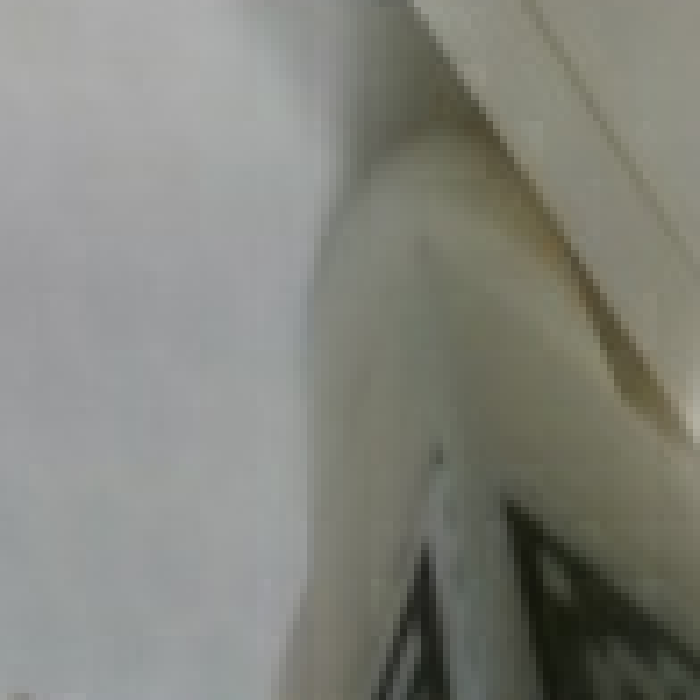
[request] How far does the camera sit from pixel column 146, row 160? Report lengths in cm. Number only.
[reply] 13
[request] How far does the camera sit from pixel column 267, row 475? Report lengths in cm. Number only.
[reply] 14
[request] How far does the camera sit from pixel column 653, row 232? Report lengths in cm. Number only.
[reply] 11
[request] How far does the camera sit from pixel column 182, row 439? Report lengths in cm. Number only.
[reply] 14
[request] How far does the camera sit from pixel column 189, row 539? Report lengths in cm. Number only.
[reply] 14
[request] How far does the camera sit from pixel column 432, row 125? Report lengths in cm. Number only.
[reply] 13
